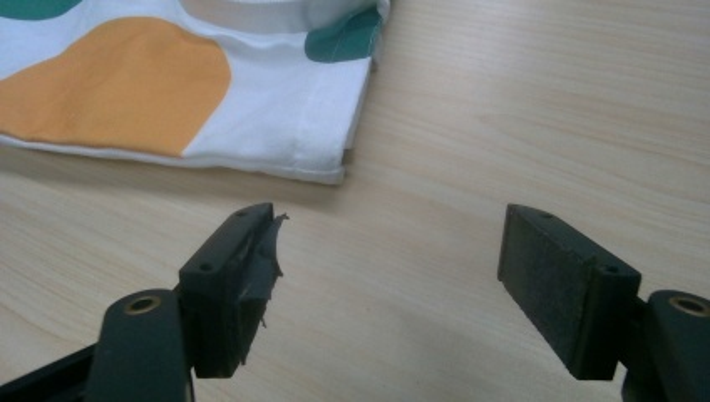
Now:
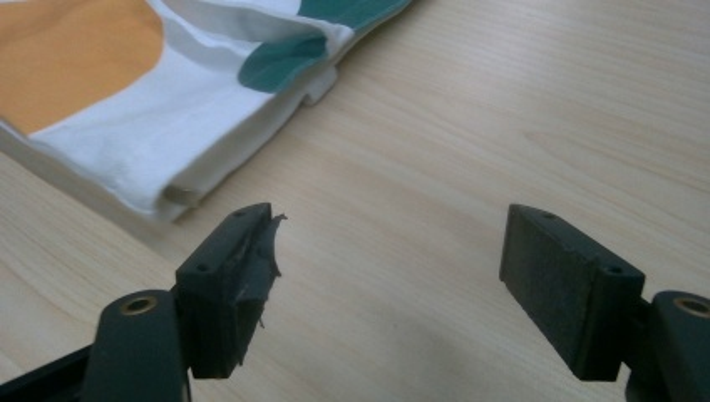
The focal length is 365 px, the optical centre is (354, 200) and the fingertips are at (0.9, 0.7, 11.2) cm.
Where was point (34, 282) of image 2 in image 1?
[17, 311]
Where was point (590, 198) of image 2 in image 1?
[546, 170]
